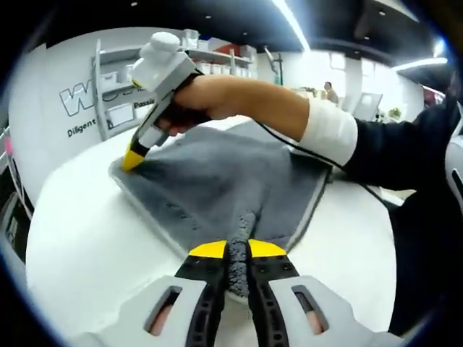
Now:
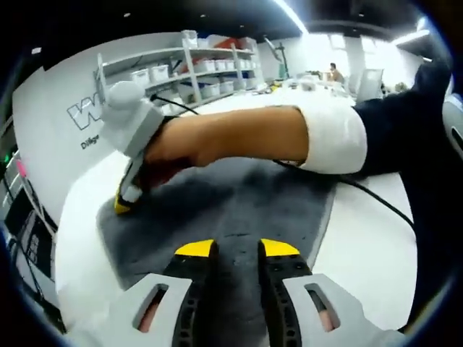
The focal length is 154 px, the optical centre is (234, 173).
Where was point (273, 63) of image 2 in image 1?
[268, 74]
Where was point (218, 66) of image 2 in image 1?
[213, 71]
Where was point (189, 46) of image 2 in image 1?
[188, 46]
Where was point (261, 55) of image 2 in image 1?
[259, 65]
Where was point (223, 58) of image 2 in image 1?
[220, 63]
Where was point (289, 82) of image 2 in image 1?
hidden
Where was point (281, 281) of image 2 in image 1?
on the gripper
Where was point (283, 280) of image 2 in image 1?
on the gripper
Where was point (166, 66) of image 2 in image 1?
hidden
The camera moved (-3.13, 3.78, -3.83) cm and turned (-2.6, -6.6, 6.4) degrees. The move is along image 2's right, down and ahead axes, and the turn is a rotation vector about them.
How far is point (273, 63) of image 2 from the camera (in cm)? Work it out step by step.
Match in image 1: (268, 74)
Lens distortion: too large to triangulate
Estimated depth ≈ 433.4 cm
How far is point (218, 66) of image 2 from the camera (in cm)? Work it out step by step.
Match in image 1: (213, 71)
Lens distortion: too large to triangulate
Estimated depth ≈ 266.5 cm
